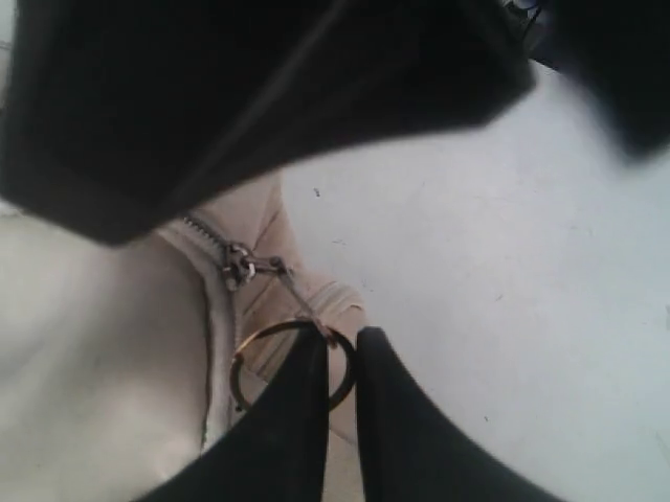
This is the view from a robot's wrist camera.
Query: need distance the spot at (555, 273) to the spot at (646, 466)
Answer in inches.
Result: 5.0
Query: Tell me the distance from the camera to the spot at (400, 459). Answer in inches.
Result: 2.7
Query: What distance is the spot at (646, 466) from the camera at (inches)?
Result: 11.6
Query: How far does the camera sit from the spot at (542, 205) (inches)?
Result: 16.0
Query: Range to the spot at (458, 307) (inches)?
Result: 13.2
Query: Compute the norm of the vector from the spot at (400, 459) to the spot at (486, 258). Answer in inches.
Result: 12.3
